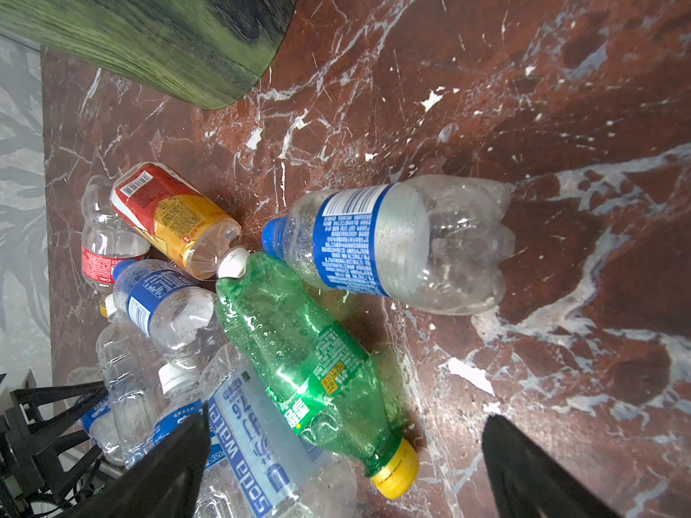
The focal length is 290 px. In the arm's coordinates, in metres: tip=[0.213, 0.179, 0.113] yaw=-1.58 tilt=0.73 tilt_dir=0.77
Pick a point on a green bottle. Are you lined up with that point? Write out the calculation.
Green bottle: pixel (306, 359)
Spot straight below the gripper: (429, 349)
Offset right in the image ≈ -0.056 m
Offset up in the image ≈ -0.001 m
Image right, in the arm's axes = (cos(yaw), sin(yaw)) = (cos(-1.58), sin(-1.58)) = (-0.009, -1.000)
Image up, in the arm's axes = (-sin(yaw), cos(yaw)) = (1.000, -0.009)
Move = offset right * image right + offset up * image up = -0.056 * (-0.009, -1.000) + (-0.001) * (1.000, -0.009) = (0.000, 0.056) m
Target = tip + move = (0.213, 0.179) + (0.000, 0.056) = (0.213, 0.235) m
Length of the move = sqrt(0.000^2 + 0.056^2) = 0.056 m
Lined up (within 0.02 m)? 0.056 >= 0.02, so no
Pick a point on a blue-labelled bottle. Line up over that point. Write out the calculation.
Blue-labelled bottle: pixel (390, 242)
Spot straight below the gripper: (429, 349)
Offset right in the image ≈ 0.002 m
Offset up in the image ≈ 0.058 m
Image right, in the arm's axes = (cos(yaw), sin(yaw)) = (cos(-1.58), sin(-1.58)) = (-0.009, -1.000)
Image up, in the arm's axes = (-sin(yaw), cos(yaw)) = (1.000, -0.009)
Move = offset right * image right + offset up * image up = 0.002 * (-0.009, -1.000) + 0.058 * (1.000, -0.009) = (0.058, -0.003) m
Target = tip + move = (0.213, 0.179) + (0.058, -0.003) = (0.271, 0.176) m
Length of the move = sqrt(0.058^2 + (-0.003)^2) = 0.058 m
Lined up to begin with (within 0.02 m)? 0.058 >= 0.02, so no
